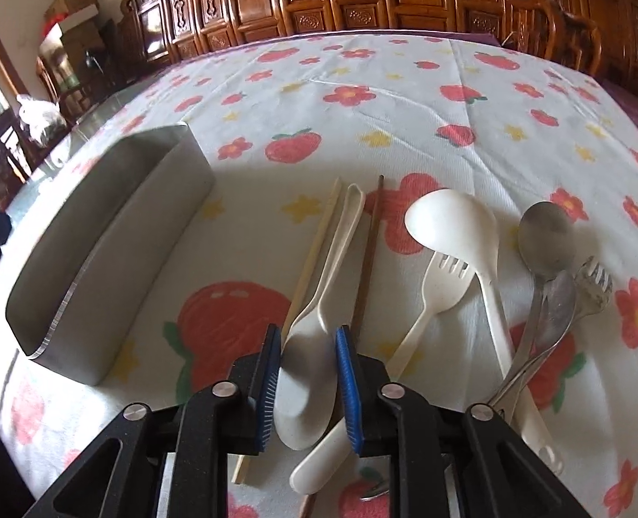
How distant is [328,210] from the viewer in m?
0.188

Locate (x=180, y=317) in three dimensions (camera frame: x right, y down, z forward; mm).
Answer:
(-84, 35, 162)

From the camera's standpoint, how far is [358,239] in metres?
0.171

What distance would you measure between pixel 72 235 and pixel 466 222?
0.310 metres

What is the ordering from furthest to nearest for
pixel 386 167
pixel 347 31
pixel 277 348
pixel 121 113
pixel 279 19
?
1. pixel 279 19
2. pixel 347 31
3. pixel 121 113
4. pixel 386 167
5. pixel 277 348

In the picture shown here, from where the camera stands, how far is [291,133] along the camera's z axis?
0.831 feet

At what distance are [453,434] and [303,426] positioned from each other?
6.5 centimetres

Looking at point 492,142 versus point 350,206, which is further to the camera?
point 492,142

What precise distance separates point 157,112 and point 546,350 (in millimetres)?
565

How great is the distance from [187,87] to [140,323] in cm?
48.0

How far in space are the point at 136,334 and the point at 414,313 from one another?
0.168m

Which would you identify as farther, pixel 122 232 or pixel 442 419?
pixel 122 232

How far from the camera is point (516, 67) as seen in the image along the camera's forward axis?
30.3cm

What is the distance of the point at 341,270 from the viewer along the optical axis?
0.161m

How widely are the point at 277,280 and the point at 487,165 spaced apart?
0.175m

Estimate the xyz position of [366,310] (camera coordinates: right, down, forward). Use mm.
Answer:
(24, 26, 145)

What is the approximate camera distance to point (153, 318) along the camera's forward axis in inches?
6.49

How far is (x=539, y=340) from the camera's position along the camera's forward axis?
4.37 inches

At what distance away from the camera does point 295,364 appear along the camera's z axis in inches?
4.58

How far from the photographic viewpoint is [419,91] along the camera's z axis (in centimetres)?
26.8

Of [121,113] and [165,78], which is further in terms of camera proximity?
[165,78]

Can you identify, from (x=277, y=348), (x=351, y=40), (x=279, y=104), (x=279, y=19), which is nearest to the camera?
(x=277, y=348)

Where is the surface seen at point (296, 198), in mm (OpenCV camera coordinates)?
(-16, -42, 200)
